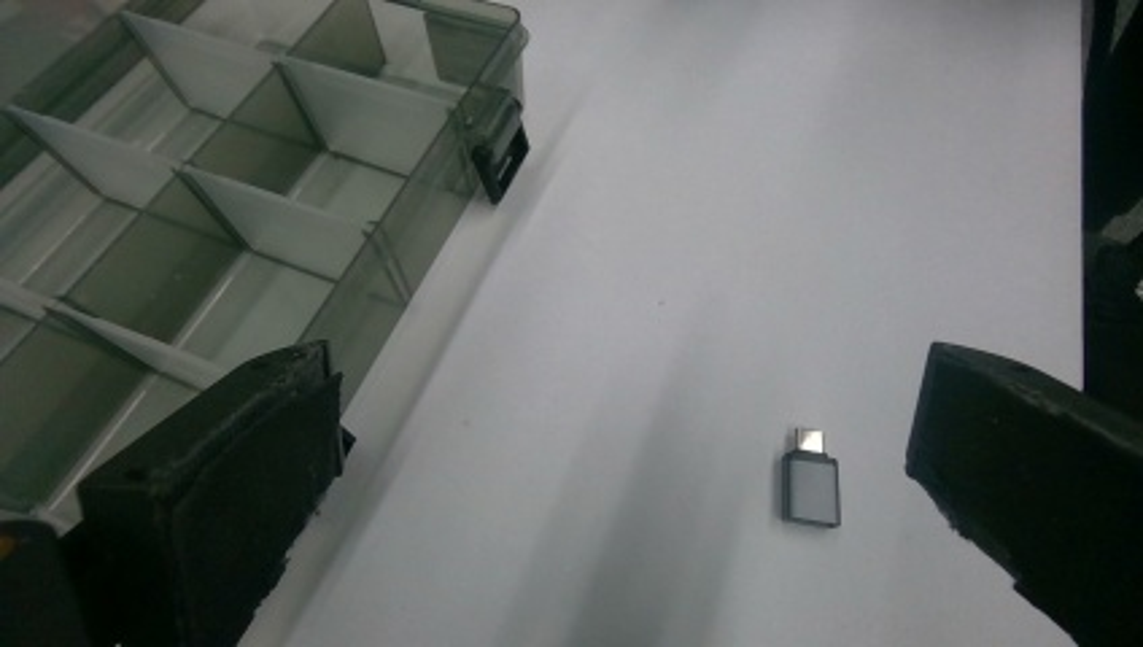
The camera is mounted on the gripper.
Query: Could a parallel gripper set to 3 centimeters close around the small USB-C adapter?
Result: yes
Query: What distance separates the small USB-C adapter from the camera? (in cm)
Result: about 16.2 centimeters
